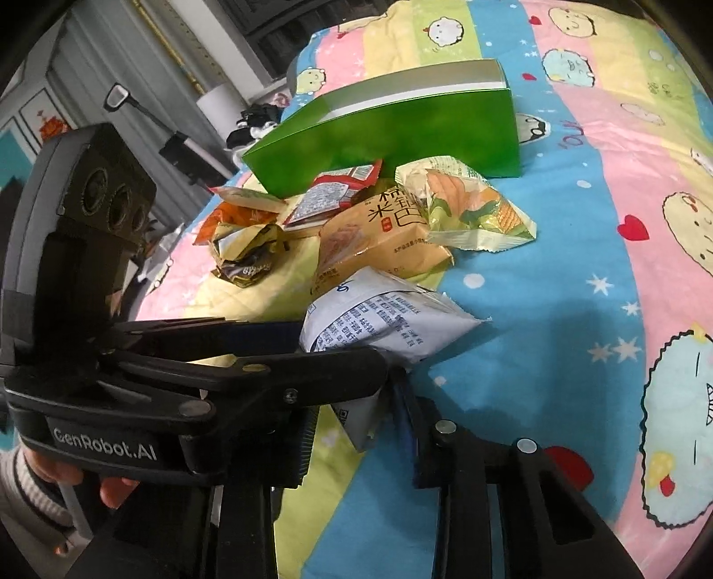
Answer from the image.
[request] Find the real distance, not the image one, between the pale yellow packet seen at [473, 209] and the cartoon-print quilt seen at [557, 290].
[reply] 64 mm
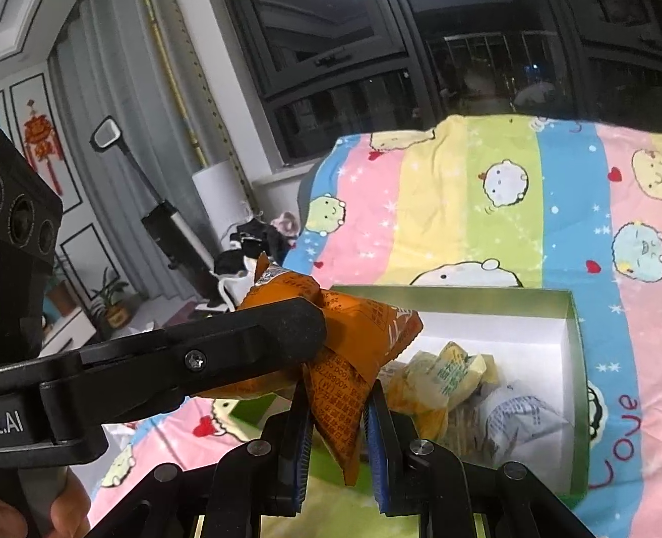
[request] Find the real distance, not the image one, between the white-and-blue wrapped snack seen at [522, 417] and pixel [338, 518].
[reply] 164 mm
